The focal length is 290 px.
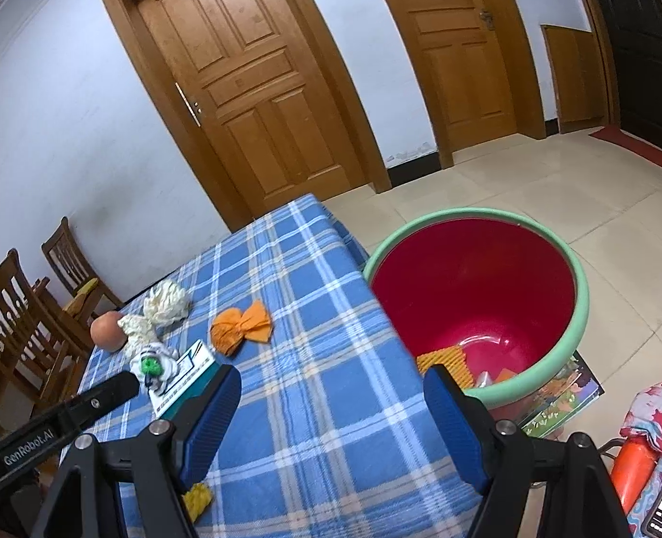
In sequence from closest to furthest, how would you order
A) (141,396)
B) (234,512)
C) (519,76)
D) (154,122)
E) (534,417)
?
(234,512) → (141,396) → (534,417) → (154,122) → (519,76)

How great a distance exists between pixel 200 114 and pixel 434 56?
1488mm

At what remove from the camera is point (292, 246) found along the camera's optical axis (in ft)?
1.289

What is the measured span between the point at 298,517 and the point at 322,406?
0.277 ft

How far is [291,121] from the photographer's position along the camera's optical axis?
1589mm

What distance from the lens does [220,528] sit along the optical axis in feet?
0.452

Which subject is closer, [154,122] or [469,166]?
[154,122]

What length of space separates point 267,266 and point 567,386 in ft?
1.641

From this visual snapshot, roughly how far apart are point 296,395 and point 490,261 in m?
0.304

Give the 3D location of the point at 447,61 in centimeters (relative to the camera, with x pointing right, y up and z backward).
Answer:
(74.5, 136.4, -143.9)

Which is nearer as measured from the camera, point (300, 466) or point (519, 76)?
point (300, 466)

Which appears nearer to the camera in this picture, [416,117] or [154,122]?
[154,122]

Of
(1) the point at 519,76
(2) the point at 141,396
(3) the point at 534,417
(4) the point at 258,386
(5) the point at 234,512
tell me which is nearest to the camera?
(5) the point at 234,512

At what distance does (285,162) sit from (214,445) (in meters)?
1.818

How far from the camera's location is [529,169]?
4.379 feet

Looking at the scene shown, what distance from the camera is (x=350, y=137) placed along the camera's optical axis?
1664 millimetres

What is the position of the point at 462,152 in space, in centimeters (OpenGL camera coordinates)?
(89.8, 81.9, -176.4)

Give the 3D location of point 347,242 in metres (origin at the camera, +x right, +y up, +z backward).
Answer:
(0.032, 0.052, -0.564)

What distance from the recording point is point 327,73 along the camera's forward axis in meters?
1.365

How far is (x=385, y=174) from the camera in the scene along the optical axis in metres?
1.636

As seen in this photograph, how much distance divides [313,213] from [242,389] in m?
0.285

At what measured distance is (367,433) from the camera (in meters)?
0.168

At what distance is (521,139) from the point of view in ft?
5.424
